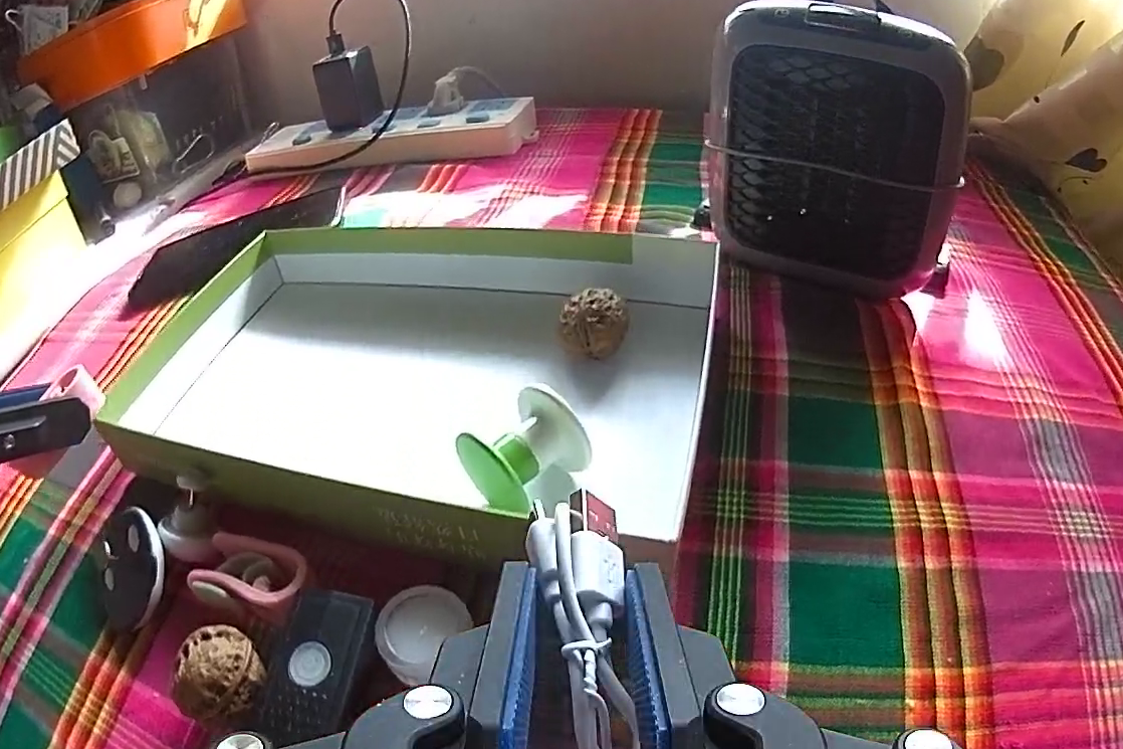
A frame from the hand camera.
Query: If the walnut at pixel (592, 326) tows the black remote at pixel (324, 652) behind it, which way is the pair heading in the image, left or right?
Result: right
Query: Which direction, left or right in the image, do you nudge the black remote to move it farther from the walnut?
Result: left
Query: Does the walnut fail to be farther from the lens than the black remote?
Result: no
